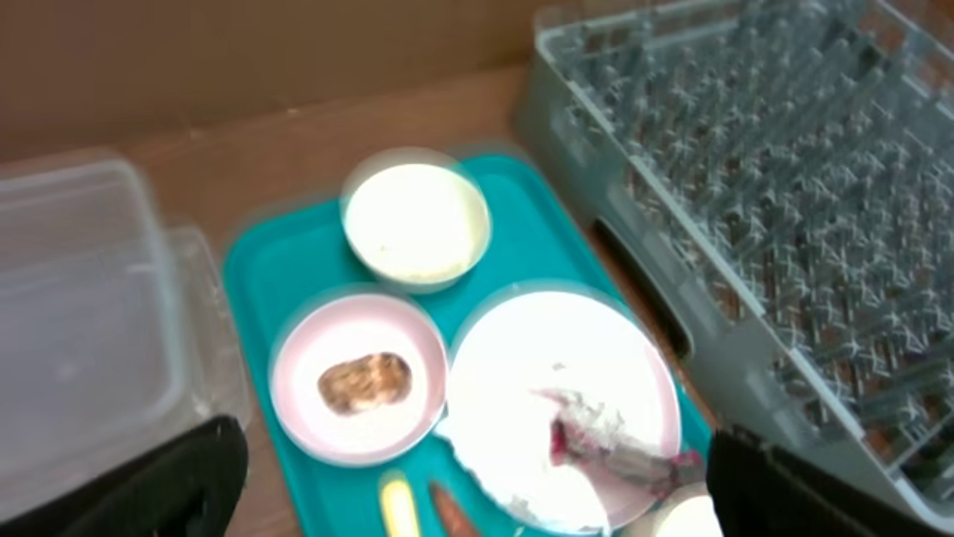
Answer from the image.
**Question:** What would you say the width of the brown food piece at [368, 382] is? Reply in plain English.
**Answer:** Probably around 3.8 cm.

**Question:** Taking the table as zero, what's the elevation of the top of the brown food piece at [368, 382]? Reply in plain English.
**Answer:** Its top is 2.7 cm up.

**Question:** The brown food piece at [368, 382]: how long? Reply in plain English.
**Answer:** I make the brown food piece at [368, 382] about 6.5 cm.

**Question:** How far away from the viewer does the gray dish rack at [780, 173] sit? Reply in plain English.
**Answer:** Depth: 53.5 cm.

